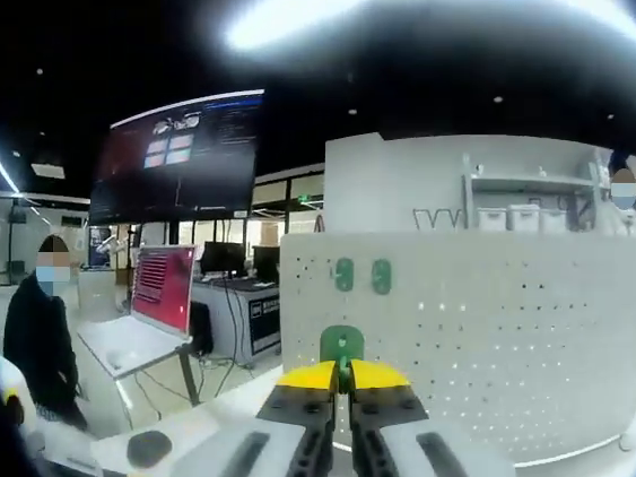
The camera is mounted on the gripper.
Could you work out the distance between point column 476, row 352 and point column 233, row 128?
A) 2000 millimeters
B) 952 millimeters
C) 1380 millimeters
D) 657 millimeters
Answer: D
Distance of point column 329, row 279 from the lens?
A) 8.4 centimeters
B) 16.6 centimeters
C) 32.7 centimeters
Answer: C
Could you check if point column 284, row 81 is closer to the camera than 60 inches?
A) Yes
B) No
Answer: B
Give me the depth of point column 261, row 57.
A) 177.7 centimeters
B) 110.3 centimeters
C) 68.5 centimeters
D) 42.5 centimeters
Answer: A
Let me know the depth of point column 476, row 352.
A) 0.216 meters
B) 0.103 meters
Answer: A
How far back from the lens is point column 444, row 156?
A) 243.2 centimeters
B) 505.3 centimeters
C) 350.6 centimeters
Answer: A
